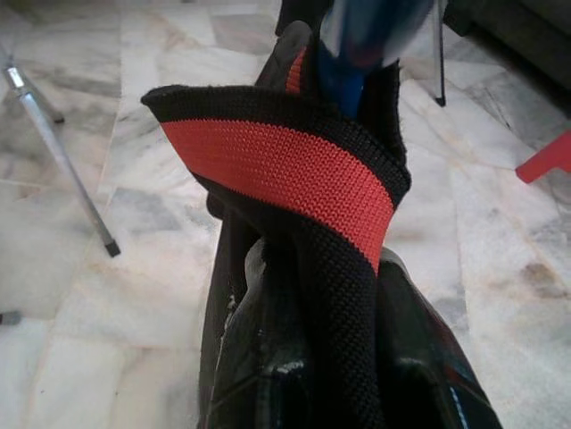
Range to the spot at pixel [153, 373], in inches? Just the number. 26.1
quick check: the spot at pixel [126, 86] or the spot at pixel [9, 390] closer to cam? spot at pixel [9, 390]
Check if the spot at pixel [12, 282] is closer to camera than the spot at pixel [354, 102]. no
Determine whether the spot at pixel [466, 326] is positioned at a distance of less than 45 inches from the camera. yes
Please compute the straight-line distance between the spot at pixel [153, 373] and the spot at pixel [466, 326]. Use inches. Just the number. 26.0
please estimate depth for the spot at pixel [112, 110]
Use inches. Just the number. 38.9
